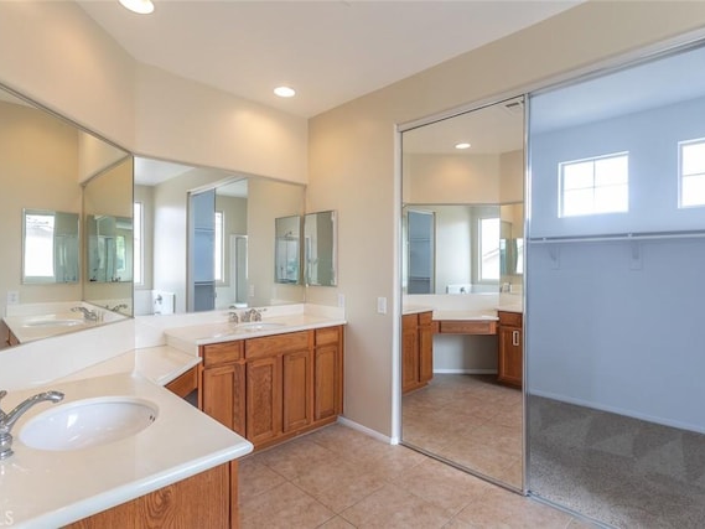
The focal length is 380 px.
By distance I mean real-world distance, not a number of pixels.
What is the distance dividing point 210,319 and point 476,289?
6.81 feet

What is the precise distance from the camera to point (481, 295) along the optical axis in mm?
2759

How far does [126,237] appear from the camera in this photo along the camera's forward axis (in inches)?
95.8

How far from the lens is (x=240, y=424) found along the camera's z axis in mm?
2606

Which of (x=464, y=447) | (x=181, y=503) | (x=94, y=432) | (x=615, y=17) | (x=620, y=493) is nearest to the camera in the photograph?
(x=181, y=503)

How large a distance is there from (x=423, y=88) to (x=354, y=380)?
2.35m

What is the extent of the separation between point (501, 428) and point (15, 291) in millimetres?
3004

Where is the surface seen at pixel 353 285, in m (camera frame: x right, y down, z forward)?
(0.01, 0.18, 3.20)

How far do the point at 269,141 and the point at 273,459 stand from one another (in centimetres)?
254

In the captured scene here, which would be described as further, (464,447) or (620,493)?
(464,447)

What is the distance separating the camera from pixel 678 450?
8.31 ft

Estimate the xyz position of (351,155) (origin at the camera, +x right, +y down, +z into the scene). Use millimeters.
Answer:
(-13, -927, 3202)

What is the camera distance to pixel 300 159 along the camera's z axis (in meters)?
3.53

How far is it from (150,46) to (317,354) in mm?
2430

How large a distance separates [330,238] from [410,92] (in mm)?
1343

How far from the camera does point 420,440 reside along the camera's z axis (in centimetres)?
289

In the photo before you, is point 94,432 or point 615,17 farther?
point 615,17

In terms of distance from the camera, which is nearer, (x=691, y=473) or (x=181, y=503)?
(x=181, y=503)

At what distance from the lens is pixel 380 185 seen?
9.81 feet

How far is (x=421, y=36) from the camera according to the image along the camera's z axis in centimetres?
229

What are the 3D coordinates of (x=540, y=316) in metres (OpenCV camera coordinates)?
(1.41, 0.39, 2.87)

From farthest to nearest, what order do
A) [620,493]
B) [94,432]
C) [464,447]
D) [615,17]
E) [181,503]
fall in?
[464,447]
[620,493]
[615,17]
[94,432]
[181,503]

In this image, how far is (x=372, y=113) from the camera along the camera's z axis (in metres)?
3.05
